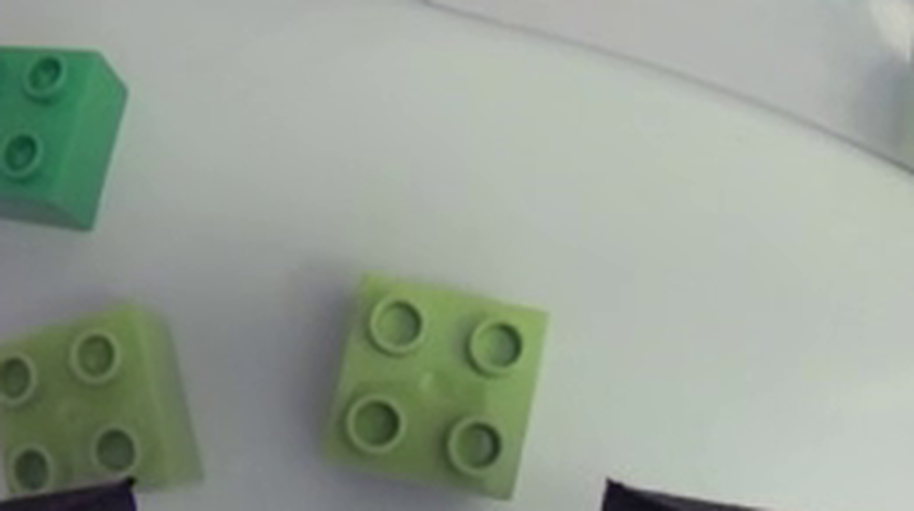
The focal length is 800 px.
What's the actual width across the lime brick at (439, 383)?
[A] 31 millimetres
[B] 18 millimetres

A

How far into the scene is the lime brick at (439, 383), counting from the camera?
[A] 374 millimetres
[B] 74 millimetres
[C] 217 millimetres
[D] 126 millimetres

D

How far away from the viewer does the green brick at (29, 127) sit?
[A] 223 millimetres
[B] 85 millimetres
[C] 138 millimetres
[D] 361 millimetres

C

